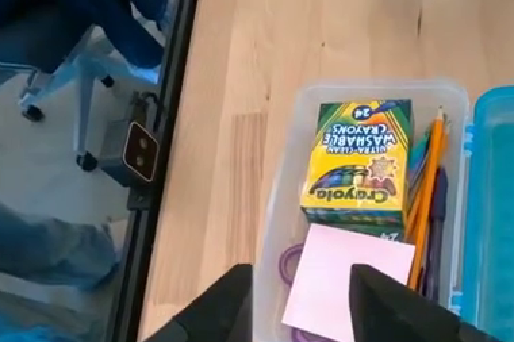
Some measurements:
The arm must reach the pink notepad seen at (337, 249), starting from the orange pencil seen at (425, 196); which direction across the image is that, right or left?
left
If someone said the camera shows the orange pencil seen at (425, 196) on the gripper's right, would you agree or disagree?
agree
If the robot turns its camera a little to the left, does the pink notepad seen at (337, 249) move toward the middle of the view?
no
